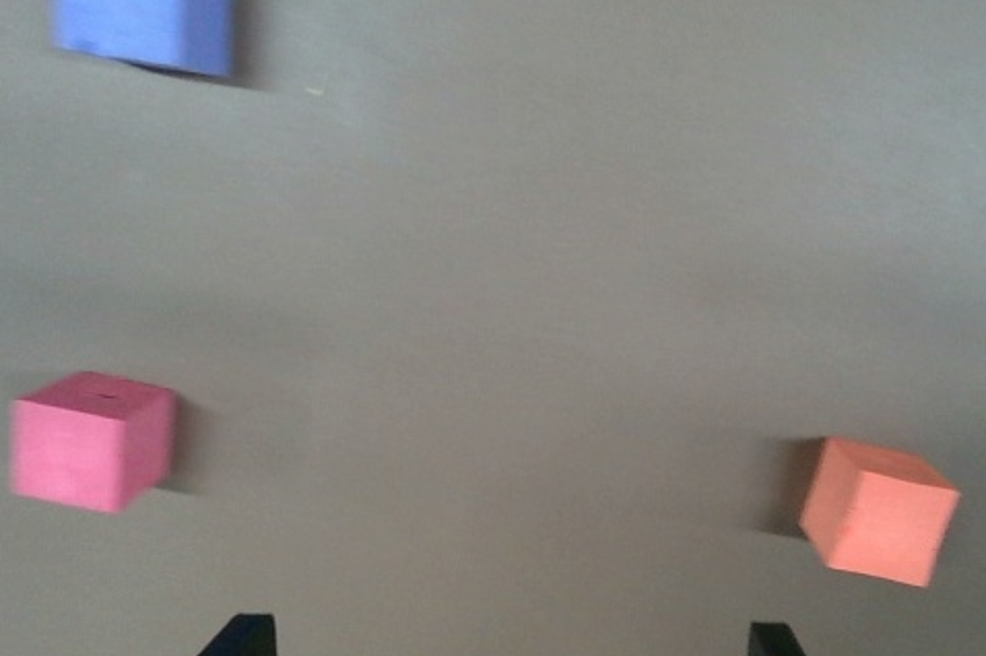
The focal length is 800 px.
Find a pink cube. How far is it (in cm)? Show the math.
Position in the image: (89, 438)
Opposite edges: (79, 506), (103, 374)
Span in the image = √((103 − 79)² + (506 − 374)²) = 134 px
True span ≈ 8.2 cm
Distance = focal length × true span / span in the image = 800 × 8.2 / 134 = 49.0 cm
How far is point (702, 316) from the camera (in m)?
0.483
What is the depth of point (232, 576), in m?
0.534
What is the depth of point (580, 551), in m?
0.525
